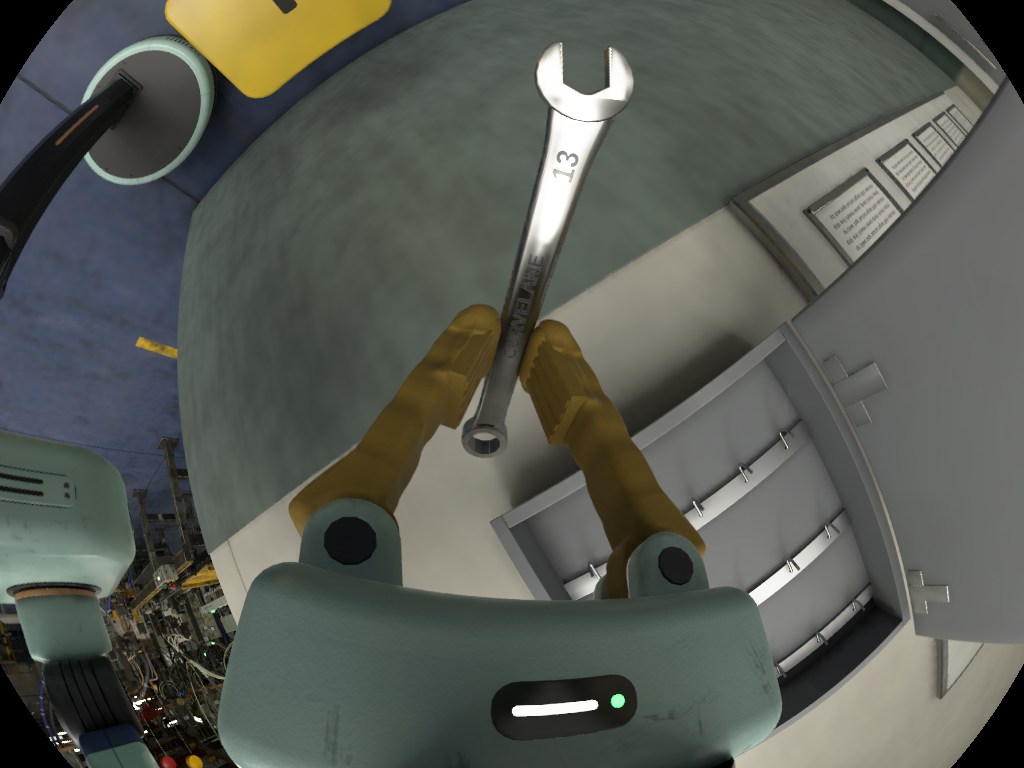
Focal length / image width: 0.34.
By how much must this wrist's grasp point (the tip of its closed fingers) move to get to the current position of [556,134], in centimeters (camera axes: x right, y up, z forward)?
(1.4, 5.8, -5.0)

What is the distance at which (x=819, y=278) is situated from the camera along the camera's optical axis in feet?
0.89

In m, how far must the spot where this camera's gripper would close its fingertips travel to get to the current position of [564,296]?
0.24

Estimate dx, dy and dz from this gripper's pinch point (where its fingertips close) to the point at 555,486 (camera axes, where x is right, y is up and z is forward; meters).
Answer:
(0.033, -0.092, 0.120)

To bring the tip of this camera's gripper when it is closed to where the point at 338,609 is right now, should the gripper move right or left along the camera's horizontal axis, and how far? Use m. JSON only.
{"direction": "left", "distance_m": 0.020}

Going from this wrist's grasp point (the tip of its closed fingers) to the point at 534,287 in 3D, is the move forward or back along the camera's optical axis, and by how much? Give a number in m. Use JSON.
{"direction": "back", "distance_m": 0.019}

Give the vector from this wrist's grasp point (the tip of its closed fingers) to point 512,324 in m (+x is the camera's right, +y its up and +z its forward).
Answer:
(0.001, 0.006, -0.010)

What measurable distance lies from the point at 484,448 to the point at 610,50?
0.17 m

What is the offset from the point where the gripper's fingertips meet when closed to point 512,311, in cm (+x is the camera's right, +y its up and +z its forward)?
(0.1, 1.0, -1.3)

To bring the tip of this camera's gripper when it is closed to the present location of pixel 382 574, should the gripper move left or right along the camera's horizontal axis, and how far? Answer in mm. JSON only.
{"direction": "left", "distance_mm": 20}

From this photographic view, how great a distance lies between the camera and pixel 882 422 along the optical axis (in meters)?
0.15

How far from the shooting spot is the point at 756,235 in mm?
315

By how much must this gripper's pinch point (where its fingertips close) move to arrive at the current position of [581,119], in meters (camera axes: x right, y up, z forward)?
(0.021, 0.062, -0.054)

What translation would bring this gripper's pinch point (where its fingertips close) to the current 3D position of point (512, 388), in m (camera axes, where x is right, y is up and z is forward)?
(0.001, -0.017, 0.009)

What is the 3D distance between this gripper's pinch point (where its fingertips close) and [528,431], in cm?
21.7

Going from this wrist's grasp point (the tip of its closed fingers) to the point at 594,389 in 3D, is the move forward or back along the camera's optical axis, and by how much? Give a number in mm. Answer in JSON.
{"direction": "back", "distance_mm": 25}

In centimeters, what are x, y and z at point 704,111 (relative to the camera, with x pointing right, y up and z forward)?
(29.3, 41.5, 36.5)

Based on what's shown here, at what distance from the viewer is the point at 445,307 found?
391 millimetres
